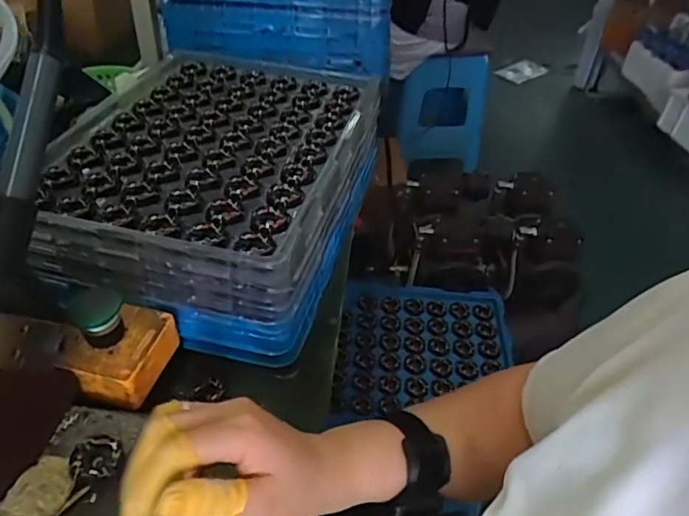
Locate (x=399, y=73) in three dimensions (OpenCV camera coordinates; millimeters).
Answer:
(186, -625, 1824)

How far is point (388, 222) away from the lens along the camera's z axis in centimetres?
111.7

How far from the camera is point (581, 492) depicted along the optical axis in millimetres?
241

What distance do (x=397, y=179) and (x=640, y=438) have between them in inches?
48.35

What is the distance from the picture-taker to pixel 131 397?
0.398 meters

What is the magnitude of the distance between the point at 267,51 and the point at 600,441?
32.25 inches

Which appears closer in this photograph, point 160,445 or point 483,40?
point 160,445

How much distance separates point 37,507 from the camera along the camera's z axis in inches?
12.45

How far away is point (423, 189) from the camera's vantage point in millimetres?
1087

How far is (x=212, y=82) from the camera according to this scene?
0.649 m

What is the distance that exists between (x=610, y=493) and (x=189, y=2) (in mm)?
889

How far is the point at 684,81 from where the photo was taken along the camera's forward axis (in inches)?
77.24

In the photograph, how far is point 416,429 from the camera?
379mm

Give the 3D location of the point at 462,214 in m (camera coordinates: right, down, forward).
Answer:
(0.249, -0.091, 1.132)

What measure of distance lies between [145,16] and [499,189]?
0.733m

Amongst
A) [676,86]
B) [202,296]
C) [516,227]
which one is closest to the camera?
[202,296]

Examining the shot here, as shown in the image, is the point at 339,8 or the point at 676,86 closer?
the point at 339,8

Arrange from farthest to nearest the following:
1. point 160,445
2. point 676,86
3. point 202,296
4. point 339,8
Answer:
point 676,86, point 339,8, point 202,296, point 160,445

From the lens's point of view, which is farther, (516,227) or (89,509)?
(516,227)

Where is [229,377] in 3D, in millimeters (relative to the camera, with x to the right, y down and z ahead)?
(-100, 103, 468)

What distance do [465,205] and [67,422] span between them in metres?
0.896

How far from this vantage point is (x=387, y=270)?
45.52 inches

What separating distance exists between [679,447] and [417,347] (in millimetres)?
620
